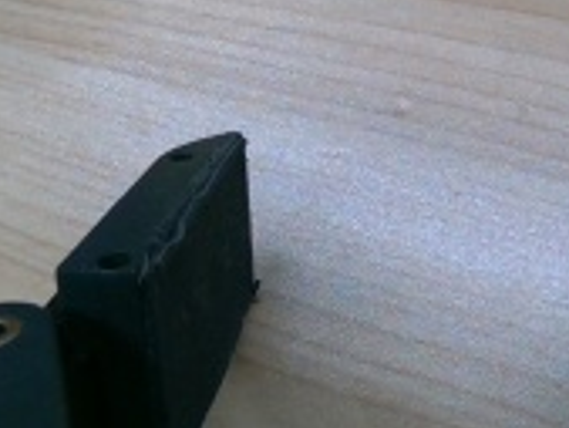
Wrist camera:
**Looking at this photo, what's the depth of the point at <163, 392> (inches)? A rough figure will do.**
3 in

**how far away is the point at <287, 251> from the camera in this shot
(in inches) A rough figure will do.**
4 in

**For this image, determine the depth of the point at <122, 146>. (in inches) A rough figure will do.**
5 in

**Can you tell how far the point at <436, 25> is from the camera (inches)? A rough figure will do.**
5 in

